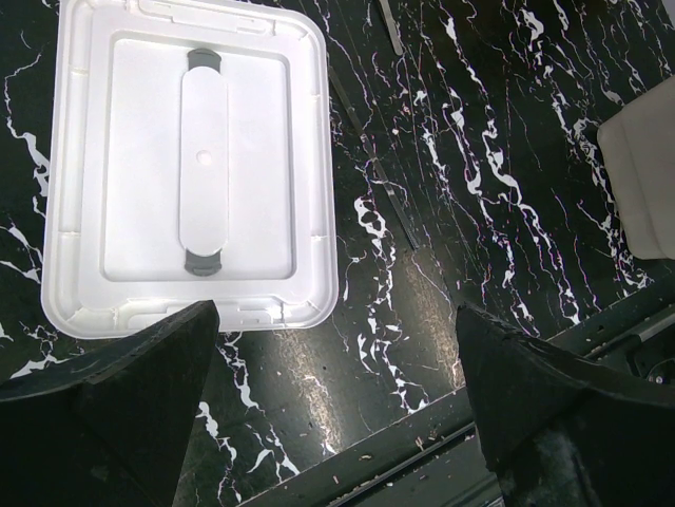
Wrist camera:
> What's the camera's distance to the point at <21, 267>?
Roughly 29.8 centimetres from the viewpoint.
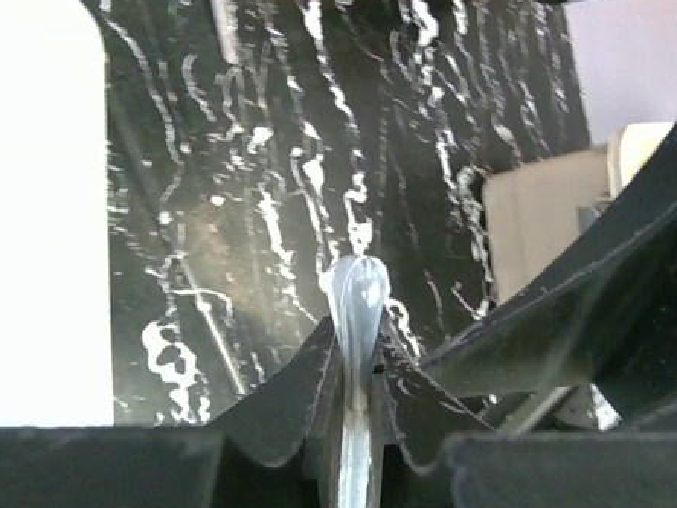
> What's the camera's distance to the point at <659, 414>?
Roughly 14.1 centimetres from the viewpoint.
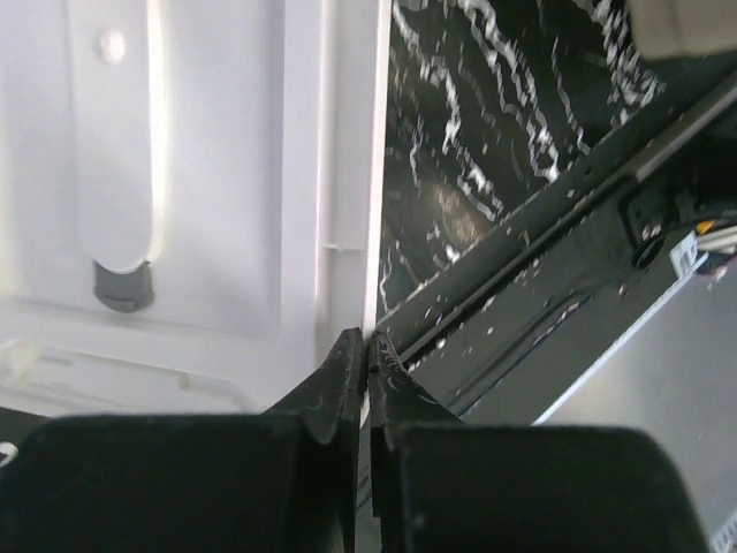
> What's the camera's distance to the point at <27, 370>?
Roughly 18.7 centimetres from the viewpoint.
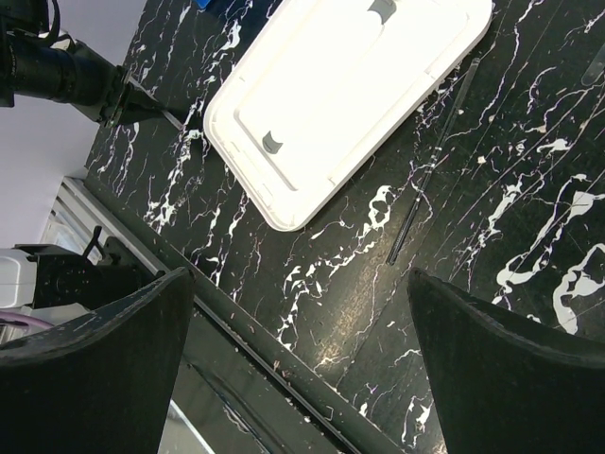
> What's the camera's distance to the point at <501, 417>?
Roughly 8.0 centimetres from the viewpoint.
